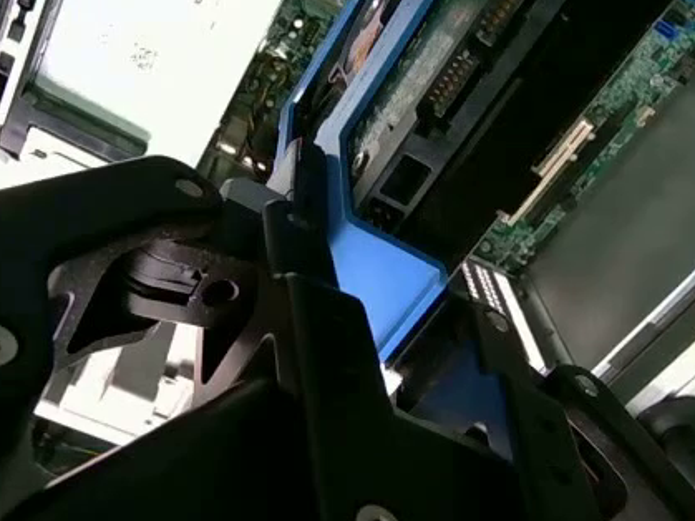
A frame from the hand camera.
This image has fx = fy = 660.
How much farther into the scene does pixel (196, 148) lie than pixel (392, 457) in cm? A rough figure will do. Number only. 21
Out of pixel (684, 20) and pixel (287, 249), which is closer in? pixel (287, 249)
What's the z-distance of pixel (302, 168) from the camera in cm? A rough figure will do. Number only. 15
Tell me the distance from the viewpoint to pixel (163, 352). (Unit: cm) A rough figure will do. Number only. 43
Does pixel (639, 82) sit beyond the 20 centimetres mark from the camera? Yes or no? Yes.
